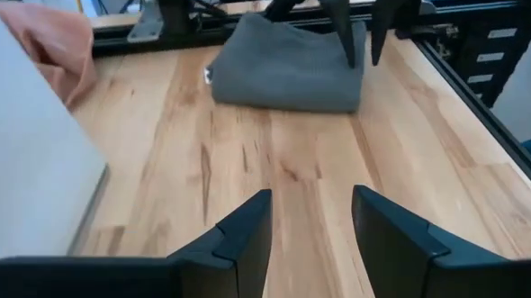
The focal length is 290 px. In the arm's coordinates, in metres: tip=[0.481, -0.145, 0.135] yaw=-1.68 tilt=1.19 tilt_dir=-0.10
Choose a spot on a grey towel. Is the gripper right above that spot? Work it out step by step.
Grey towel: pixel (286, 65)
Going straight down, the gripper lands: below the image
Offset right in the image ~ -0.011 m
Offset up in the image ~ 0.271 m
Image right, in the arm's axes = (cos(yaw), sin(yaw)) = (cos(-1.68), sin(-1.68)) = (-0.109, -0.994)
Image up, in the arm's axes = (-sin(yaw), cos(yaw)) = (0.994, -0.109)
Move = offset right * image right + offset up * image up = -0.011 * (-0.109, -0.994) + 0.271 * (0.994, -0.109) = (0.271, -0.019) m
Goal = tip + move = (0.481, -0.145) + (0.271, -0.019) = (0.752, -0.164) m
Length of the move = sqrt(0.271**2 + (-0.019)**2) = 0.272 m
Lined up (within 0.02 m)? 0.272 >= 0.02, so no
